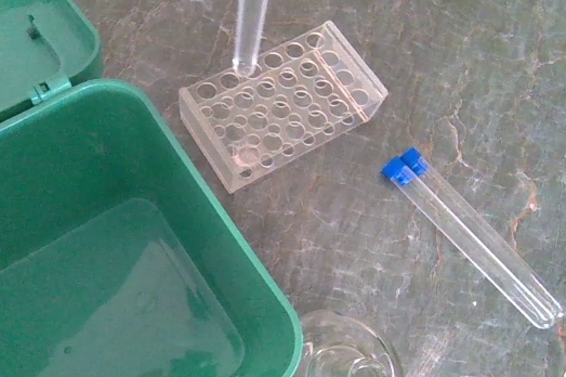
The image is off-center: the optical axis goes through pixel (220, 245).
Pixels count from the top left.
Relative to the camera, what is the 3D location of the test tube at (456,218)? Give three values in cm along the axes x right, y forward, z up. 17.4, 31.3, 2.0
